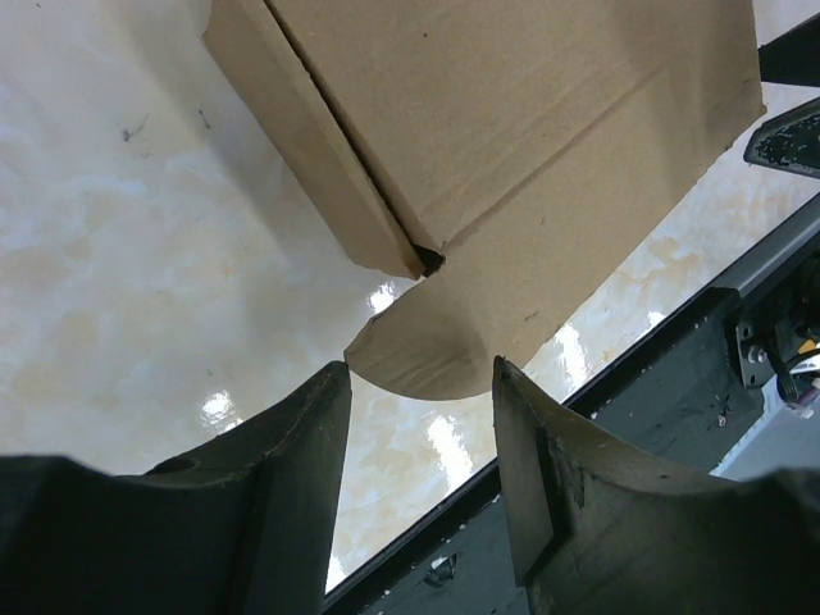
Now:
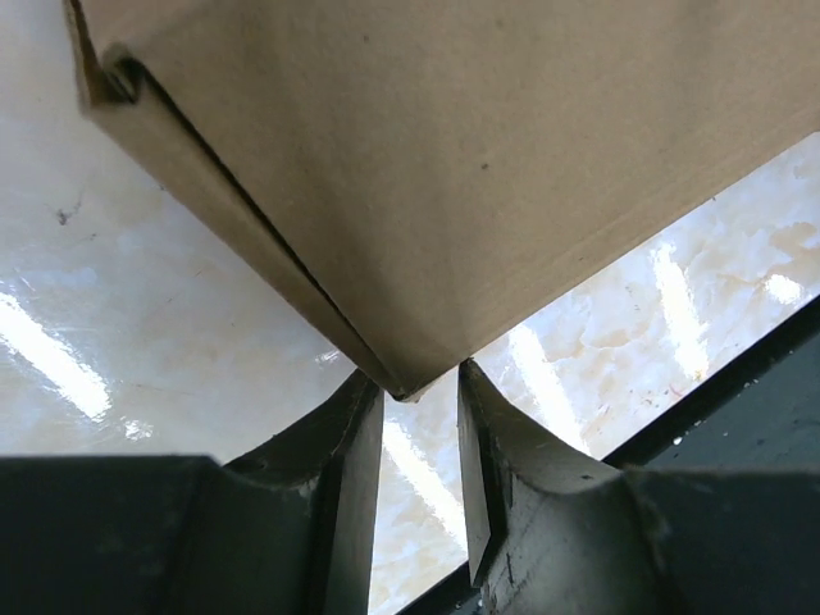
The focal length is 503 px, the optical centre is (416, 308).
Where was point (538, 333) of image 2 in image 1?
hidden
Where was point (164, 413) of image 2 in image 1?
[176, 321]
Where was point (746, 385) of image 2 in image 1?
[643, 370]
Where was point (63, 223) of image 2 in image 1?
[126, 140]
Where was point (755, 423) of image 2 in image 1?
[653, 407]
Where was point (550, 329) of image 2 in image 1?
hidden
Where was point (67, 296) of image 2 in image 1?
[116, 201]
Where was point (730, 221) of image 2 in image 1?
hidden
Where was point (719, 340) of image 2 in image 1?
[619, 327]
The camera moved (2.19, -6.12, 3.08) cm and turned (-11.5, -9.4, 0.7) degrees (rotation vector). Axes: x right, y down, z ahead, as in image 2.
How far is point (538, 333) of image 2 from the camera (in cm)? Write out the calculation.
Match in image 1: hidden, so can't triangulate
Depth ≈ 19.0 cm
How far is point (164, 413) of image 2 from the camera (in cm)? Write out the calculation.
Match in image 1: (176, 321)
Lens distortion: small
Without the rotation = (176, 321) rotated by (11.5, 9.4, -0.7) degrees = (268, 224)
Disparity in y = 224 - 413 = -189 px
Pixels from centre = 224 - 308 = -84 px
Depth = (focal length * move down - pixels from centre * move ahead) / disparity = (503 * (-6.12) - (-84) * 3.08) / (-189) = (-3078.36 - (-258.72)) / (-189) = -2819.64 / (-189) = 14.9 cm
